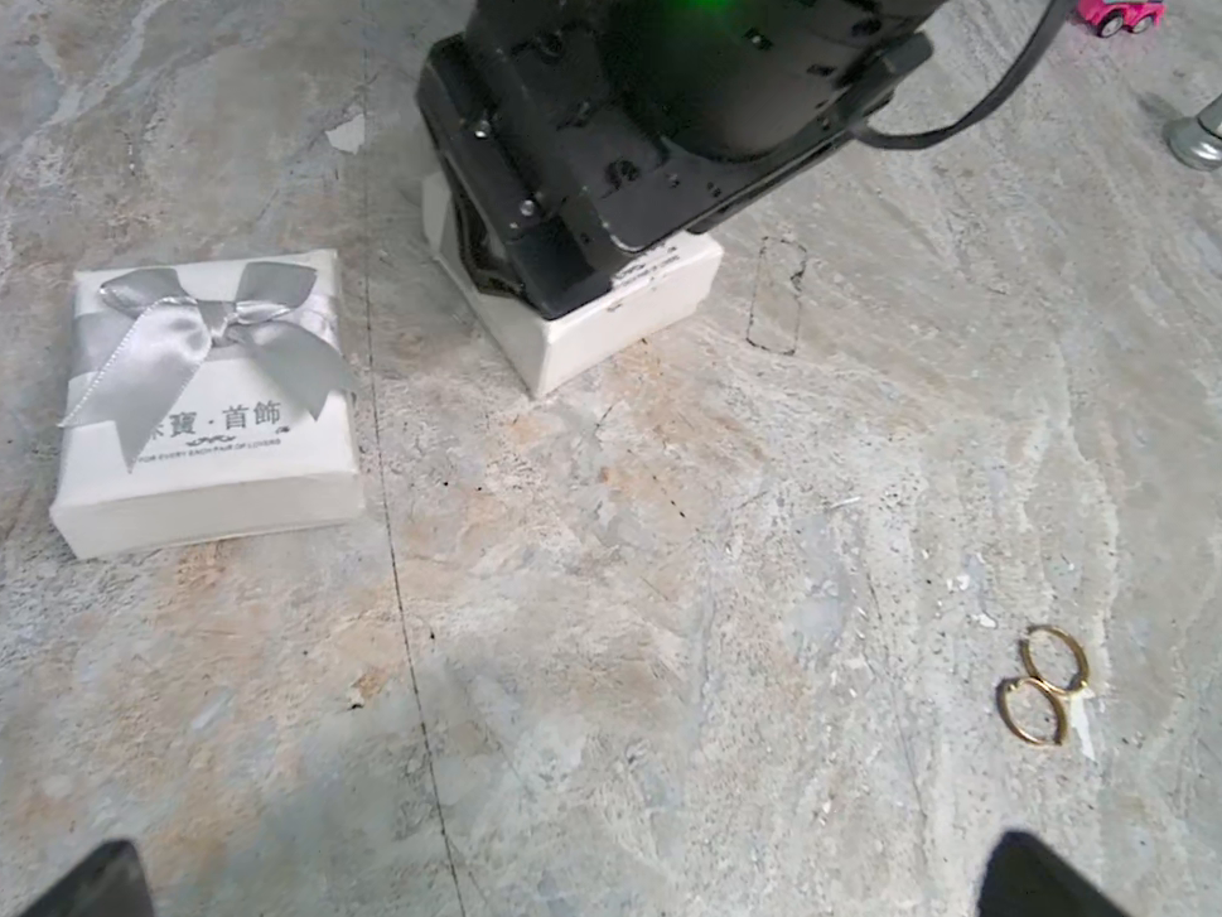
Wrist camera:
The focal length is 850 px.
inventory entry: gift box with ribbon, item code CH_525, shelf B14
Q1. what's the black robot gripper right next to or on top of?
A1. a white box

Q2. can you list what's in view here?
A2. there are two white boxes, one with a silver bow, a black robot gripper with a cable, two gold hoops, a bit of a pink toy vehicle and a metal leg or foot at the edge, all on a grey stone-look surface.

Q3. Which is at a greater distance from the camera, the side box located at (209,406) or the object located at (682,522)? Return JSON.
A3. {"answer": "object located at (682,522)"}

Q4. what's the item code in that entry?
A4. the item code is CH_525.

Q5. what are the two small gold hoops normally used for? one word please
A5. jewelry

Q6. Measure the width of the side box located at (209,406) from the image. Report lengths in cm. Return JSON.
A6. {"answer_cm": 7.2}

